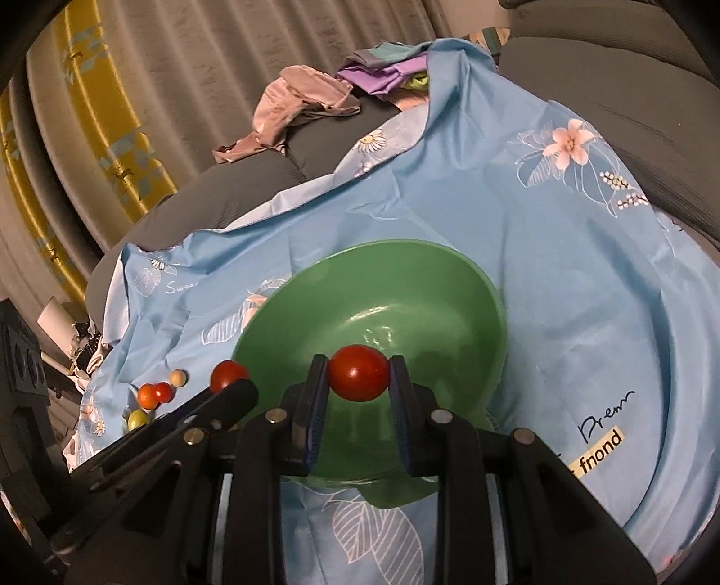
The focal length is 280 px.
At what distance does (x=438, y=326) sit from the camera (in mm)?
244

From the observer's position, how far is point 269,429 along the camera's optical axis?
6.9cm

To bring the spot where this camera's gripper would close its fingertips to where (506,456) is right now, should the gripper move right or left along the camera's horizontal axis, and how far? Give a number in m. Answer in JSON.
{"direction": "right", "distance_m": 0.041}

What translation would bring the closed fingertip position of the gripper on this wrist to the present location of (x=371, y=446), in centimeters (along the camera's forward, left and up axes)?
(5.8, -0.6, -7.8)

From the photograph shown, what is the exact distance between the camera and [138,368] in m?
0.39

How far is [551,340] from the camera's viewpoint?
0.20 meters

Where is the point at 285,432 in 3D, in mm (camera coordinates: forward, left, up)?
(72, 22, -40)

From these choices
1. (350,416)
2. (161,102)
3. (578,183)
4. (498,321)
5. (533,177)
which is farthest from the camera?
(161,102)

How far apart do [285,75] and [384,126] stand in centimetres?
28.4

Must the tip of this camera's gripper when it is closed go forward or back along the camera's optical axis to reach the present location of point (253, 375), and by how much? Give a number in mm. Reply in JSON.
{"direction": "forward", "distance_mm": 85}

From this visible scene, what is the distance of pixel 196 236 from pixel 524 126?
28.63 inches

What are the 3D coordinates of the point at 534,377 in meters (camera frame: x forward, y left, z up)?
(0.181, -0.137, -0.065)

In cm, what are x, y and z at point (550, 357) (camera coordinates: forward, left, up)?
(18.7, -15.7, -5.2)

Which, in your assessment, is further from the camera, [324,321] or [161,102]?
[161,102]

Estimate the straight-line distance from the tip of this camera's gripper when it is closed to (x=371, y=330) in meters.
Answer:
0.14

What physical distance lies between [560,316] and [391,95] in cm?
59.4

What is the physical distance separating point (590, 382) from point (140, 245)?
822 mm

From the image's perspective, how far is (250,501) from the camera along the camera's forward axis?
0.145ft

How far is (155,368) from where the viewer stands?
33.1 centimetres

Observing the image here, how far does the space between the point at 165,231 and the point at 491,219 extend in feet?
2.20

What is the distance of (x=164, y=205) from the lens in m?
0.56

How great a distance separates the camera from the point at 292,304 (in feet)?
0.85

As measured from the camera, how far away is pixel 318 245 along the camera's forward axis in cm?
43.8

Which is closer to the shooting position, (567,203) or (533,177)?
(567,203)

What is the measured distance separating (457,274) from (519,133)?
0.44m

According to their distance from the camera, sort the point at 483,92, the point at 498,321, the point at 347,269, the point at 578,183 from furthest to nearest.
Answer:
the point at 483,92
the point at 578,183
the point at 347,269
the point at 498,321

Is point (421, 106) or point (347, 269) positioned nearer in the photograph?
point (347, 269)
